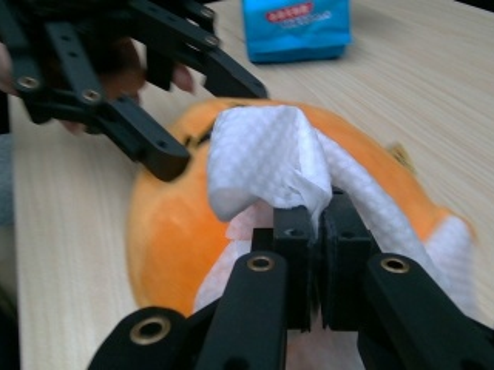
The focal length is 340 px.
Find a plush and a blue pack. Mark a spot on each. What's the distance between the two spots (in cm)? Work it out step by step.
Plush: at (178, 241), depth ≈ 10.4 cm
Blue pack: at (295, 30), depth ≈ 34.5 cm
Offset across the image ≈ 18.5 cm
Depth offset = 34.5 - 10.4 = 24.1 cm
Straight-line distance = sqrt(offset across the image^2 + depth offset^2) = sqrt(18.5^2 + 24.1^2) = 30.4 cm
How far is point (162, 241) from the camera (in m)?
0.11
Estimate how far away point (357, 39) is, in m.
0.41
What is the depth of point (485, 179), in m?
0.24
